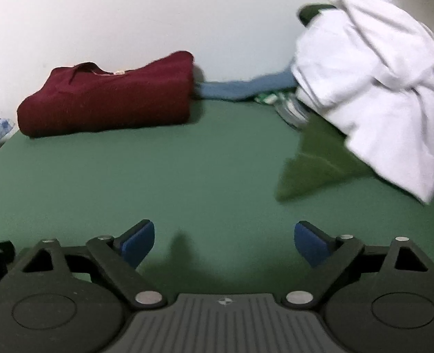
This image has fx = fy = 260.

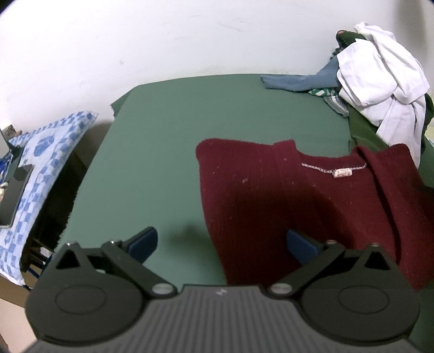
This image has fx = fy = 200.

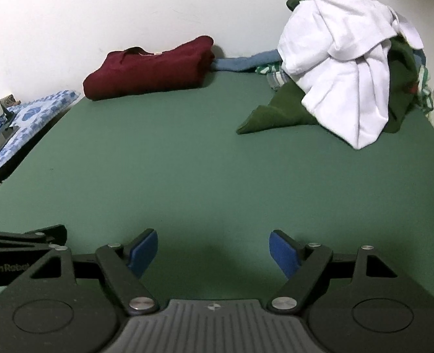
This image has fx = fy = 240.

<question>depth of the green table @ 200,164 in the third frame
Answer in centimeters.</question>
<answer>It's 31.3 cm away.</answer>
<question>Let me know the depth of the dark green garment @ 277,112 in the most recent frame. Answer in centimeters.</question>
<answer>I'd say 34.4 cm.</answer>
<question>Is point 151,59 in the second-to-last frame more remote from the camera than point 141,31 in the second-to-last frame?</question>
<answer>yes</answer>
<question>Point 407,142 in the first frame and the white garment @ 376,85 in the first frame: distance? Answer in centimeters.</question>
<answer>roughly 8.5 cm</answer>
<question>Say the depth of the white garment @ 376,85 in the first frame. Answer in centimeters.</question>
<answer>Its depth is about 26.4 cm.</answer>
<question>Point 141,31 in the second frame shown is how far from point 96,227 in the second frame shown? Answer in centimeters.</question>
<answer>Roughly 45.2 cm in a straight line.</answer>
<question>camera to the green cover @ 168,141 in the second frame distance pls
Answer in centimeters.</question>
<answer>Around 31.3 cm.</answer>
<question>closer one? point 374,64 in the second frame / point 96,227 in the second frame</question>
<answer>It looks like point 96,227 in the second frame is nearer.</answer>
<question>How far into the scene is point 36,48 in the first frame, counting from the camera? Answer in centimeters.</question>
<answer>I'd say 43.8 cm.</answer>
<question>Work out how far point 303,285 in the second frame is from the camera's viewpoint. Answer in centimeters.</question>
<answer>6.1 cm or so.</answer>
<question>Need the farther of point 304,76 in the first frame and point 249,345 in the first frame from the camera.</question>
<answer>Point 304,76 in the first frame lies farther out.</answer>
